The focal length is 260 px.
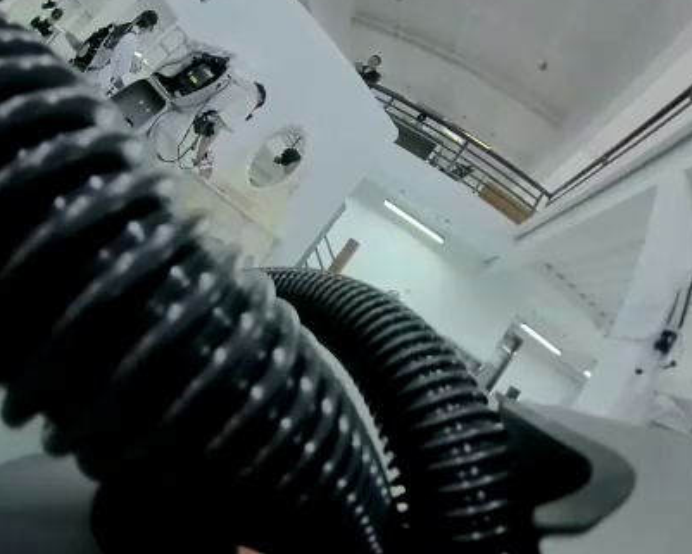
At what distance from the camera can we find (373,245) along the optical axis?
466.7 centimetres

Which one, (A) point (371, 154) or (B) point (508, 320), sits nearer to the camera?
(A) point (371, 154)

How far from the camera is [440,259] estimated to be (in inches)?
179.80

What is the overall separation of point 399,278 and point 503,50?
5.040m

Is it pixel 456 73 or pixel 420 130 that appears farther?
pixel 456 73

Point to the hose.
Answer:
(163, 340)

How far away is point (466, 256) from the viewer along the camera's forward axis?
4.538 metres

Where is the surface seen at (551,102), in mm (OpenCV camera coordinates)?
(4084, -3634, 3759)

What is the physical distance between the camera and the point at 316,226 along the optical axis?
2.044m

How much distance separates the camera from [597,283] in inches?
99.43

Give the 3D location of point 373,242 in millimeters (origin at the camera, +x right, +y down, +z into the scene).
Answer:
(497, -630, 4676)

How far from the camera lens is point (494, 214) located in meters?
3.420

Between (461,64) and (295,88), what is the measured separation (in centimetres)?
493.1

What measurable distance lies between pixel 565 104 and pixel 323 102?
16.607 feet

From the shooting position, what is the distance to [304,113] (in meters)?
2.086

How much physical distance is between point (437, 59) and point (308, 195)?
575.5 cm

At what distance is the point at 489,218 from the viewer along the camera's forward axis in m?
3.438

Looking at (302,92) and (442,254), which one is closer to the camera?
(302,92)
